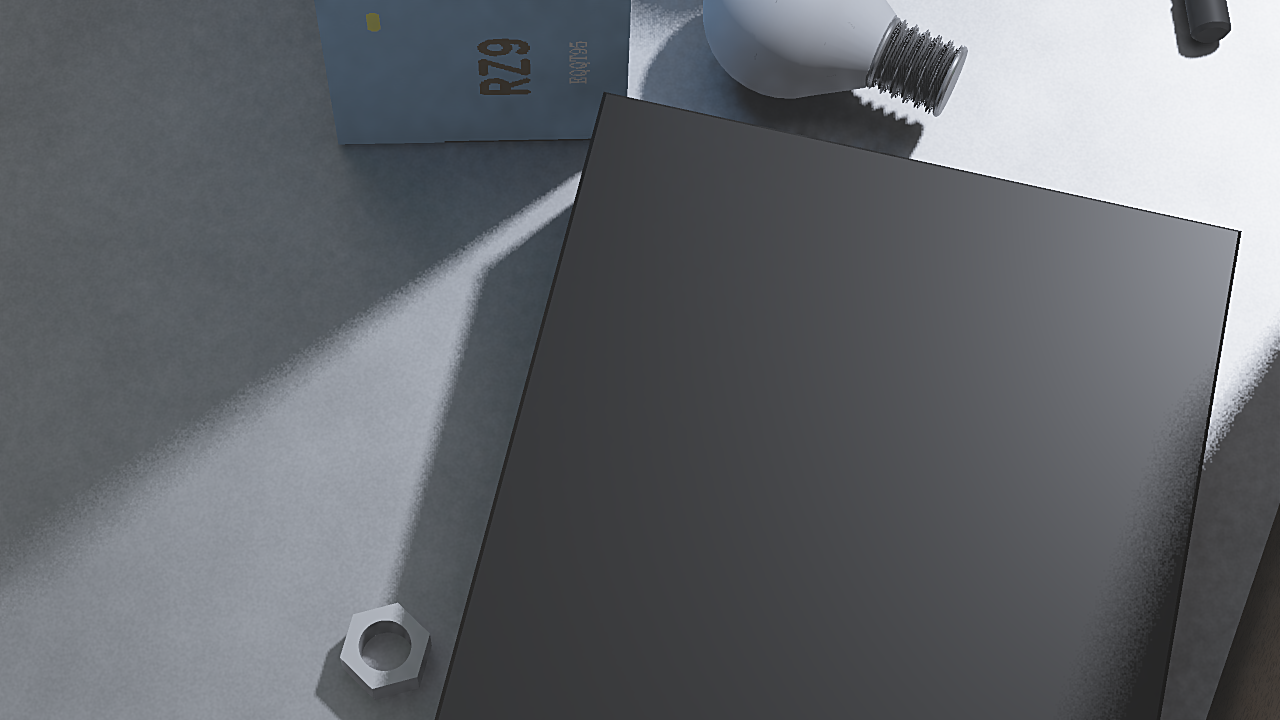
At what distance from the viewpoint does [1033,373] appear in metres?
0.551

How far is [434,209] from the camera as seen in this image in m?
0.609

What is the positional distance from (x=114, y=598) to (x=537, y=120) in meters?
0.135

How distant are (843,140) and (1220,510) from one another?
11.4cm

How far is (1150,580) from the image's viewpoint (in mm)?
536

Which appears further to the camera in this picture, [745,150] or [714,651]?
[745,150]

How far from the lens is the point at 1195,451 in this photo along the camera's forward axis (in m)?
0.546

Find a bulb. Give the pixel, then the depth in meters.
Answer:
(830, 49), 0.594 meters

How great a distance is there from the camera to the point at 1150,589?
1.755ft

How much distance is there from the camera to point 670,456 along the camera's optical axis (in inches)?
21.38

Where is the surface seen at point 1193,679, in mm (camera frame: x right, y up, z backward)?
(113, -65, -573)

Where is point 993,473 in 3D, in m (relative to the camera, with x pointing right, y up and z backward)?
(0.068, -0.022, -0.543)

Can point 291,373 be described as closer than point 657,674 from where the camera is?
No

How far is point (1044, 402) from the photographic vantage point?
0.549 meters

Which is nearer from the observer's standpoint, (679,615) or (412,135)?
(679,615)

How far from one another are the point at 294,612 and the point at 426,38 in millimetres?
120

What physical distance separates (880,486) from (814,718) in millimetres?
48

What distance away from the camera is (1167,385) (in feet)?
1.808
